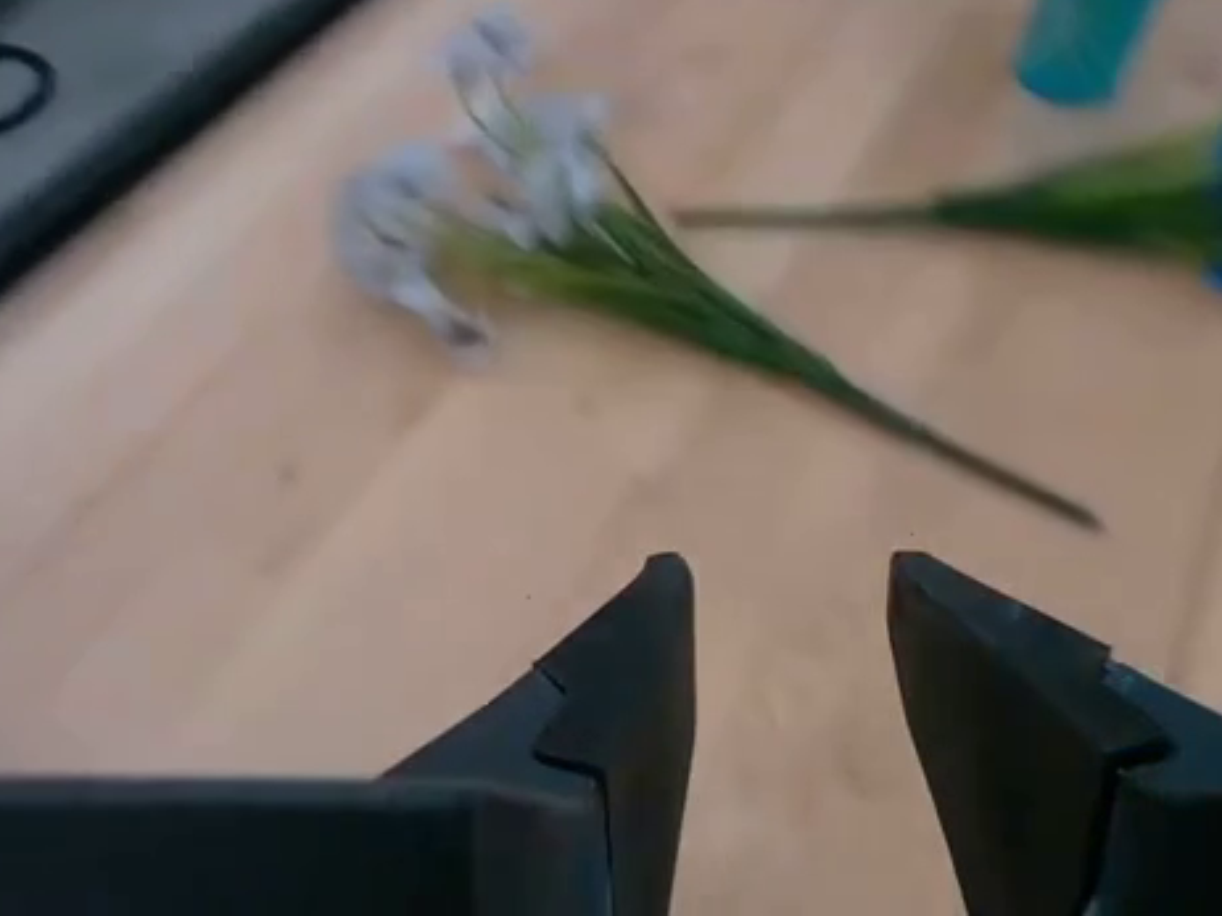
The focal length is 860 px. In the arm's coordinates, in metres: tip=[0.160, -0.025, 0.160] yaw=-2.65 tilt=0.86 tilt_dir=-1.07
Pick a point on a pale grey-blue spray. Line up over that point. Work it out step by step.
Pale grey-blue spray: at (555, 183)
Spot straight below the gripper: (748, 799)
Offset right in the picture ≈ -0.087 m
Offset up in the picture ≈ 0.279 m
Picture right, in the arm's axes = (cos(yaw), sin(yaw)) = (cos(-2.65), sin(-2.65)) = (-0.882, -0.472)
Picture up, in the arm's axes = (-sin(yaw), cos(yaw)) = (0.472, -0.882)
Move = offset right * picture right + offset up * picture up = -0.087 * (-0.882, -0.472) + 0.279 * (0.472, -0.882) = (0.208, -0.205) m
Goal = tip + move = (0.160, -0.025) + (0.208, -0.205) = (0.368, -0.230) m
Length of the move = sqrt(0.208^2 + (-0.205)^2) = 0.292 m
Lined up before moving (within 0.02 m)? 0.292 >= 0.02, so no
